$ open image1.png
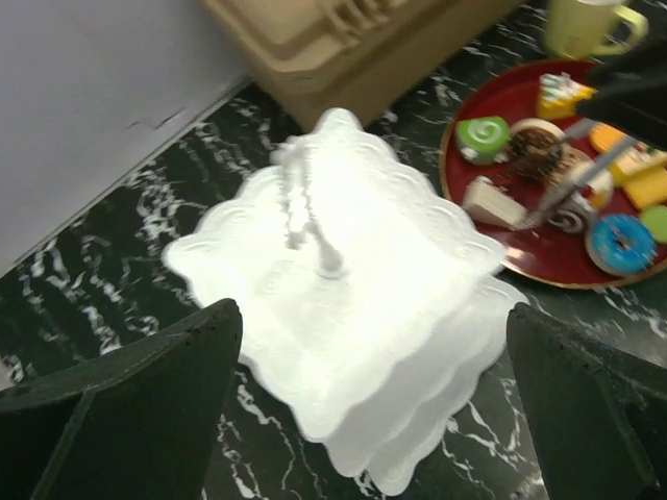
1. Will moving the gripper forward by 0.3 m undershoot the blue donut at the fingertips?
no
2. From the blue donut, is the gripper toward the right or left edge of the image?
left
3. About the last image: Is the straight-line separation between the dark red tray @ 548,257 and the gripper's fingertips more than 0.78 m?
no
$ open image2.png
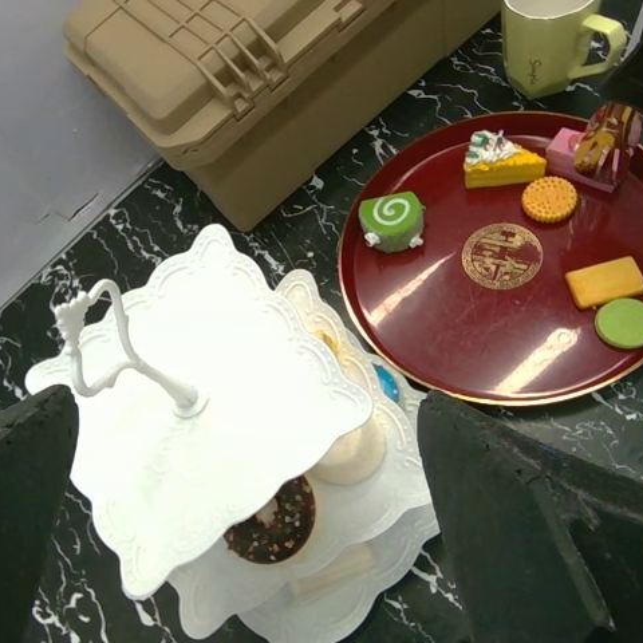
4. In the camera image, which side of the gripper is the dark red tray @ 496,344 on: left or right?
right
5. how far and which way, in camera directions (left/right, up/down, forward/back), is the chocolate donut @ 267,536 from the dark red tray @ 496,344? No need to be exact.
left by 0.21 m, down by 0.12 m, back by 0.15 m
